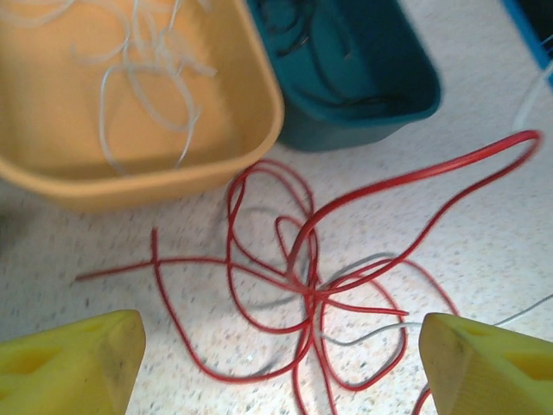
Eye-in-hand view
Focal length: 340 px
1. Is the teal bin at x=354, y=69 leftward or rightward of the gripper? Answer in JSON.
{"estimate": "right"}
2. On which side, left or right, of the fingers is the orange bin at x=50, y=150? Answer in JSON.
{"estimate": "left"}
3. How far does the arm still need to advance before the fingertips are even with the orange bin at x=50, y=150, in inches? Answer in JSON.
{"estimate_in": 5.3}
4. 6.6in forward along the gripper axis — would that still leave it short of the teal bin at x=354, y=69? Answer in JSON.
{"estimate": true}
